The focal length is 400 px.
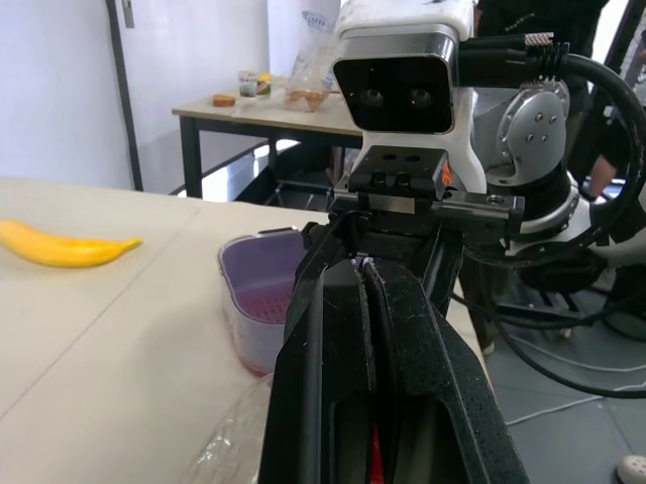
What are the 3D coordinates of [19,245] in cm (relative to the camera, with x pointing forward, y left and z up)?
(47.2, 36.6, -0.5)

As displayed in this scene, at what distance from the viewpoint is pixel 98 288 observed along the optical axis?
1.460ft

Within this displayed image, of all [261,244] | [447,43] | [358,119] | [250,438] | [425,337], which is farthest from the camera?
[261,244]

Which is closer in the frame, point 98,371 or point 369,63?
point 369,63

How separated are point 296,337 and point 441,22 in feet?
0.360

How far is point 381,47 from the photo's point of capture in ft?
0.424

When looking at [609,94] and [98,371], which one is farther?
[98,371]

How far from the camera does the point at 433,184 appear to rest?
0.487 ft

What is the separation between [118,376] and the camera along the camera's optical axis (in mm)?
338

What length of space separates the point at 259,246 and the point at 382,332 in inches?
14.58

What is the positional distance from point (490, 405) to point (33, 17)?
113.1cm

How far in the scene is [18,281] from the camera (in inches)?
17.46

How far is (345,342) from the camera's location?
6.3 centimetres

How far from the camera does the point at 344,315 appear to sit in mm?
68

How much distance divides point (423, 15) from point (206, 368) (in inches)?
12.67

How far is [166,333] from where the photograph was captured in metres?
0.388

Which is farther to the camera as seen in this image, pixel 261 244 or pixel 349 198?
pixel 261 244

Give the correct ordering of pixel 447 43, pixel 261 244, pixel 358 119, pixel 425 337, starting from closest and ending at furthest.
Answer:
pixel 425 337, pixel 447 43, pixel 358 119, pixel 261 244

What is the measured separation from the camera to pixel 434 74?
128mm

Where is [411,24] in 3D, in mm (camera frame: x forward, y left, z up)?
(126, -28, 69)

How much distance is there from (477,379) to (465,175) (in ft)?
0.422

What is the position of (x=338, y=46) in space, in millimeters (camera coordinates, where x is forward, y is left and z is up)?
(137, -5, 67)

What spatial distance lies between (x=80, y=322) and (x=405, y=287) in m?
0.418
